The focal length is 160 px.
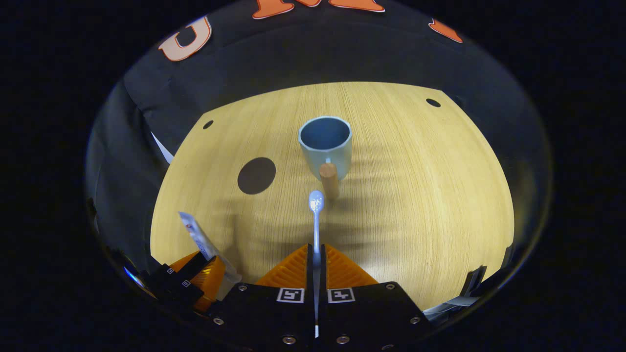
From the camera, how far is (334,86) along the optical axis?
1.496ft

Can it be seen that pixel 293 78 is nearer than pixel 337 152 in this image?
No

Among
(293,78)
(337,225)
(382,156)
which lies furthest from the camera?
(293,78)

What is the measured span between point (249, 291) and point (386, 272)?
0.210 metres

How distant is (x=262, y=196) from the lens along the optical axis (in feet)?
0.937

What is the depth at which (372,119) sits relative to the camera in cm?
34.1

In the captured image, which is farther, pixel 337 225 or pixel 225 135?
pixel 225 135

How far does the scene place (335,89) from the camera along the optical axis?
44.1 cm

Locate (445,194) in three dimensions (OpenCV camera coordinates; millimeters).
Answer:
(247, 31, 217)

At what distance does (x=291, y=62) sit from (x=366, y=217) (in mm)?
551

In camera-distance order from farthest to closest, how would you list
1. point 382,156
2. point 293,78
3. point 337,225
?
1. point 293,78
2. point 382,156
3. point 337,225

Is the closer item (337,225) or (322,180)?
(322,180)

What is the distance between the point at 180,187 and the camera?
0.347m

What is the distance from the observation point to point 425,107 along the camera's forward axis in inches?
13.28

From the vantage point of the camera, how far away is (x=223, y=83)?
0.421m

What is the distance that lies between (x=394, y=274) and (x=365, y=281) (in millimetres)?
159

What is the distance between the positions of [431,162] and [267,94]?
23.64 inches

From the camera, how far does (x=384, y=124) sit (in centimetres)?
32.5

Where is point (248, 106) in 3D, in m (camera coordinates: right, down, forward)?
(-0.241, -0.308, 0.484)

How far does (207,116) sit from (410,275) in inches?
35.85

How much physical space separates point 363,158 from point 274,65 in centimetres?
46.3

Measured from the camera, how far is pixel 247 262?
225 mm

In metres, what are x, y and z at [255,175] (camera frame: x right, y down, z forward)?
(-0.124, -0.011, 0.313)
